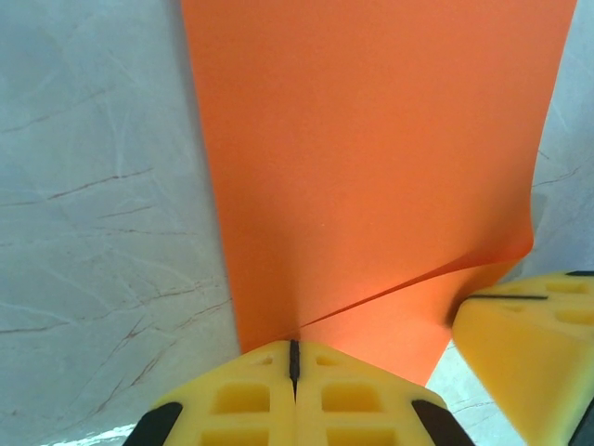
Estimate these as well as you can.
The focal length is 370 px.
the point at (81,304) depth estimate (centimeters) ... 6.9
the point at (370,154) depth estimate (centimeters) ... 8.3
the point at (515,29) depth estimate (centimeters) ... 8.8
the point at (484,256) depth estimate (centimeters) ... 11.2
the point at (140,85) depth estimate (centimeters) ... 6.1
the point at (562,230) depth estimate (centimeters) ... 12.6
